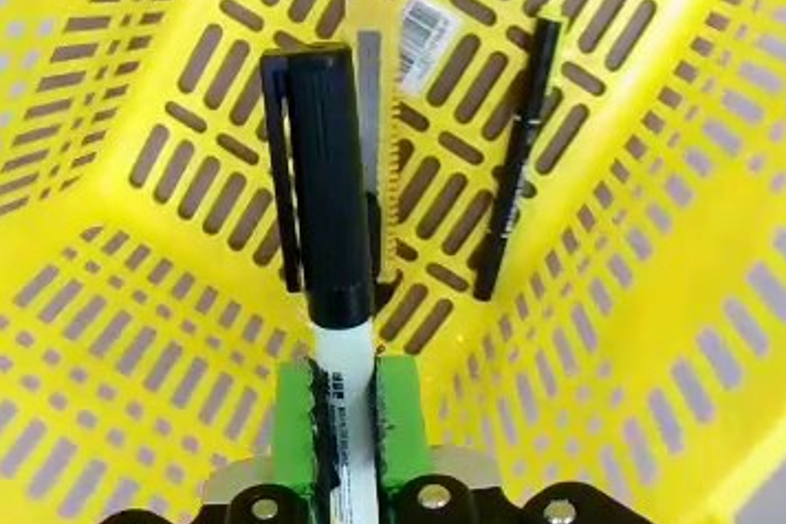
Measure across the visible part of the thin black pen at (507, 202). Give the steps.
Real size ≈ 12.8 cm
Edge pixels: (483, 301), (553, 21)
Size in pixels = √((553 − 483)² + (301 − 21)²) = 289 px
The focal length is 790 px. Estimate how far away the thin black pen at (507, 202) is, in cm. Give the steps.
Depth = focal length × real size / size in pixels = 790 × 12.8 / 289 = 35.0 cm
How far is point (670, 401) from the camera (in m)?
0.211
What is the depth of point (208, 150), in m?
0.362
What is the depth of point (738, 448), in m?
0.176
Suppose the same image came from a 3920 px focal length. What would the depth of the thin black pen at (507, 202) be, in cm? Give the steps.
Depth = focal length × real size / size in pixels = 3920 × 12.8 / 289 = 173.6 cm
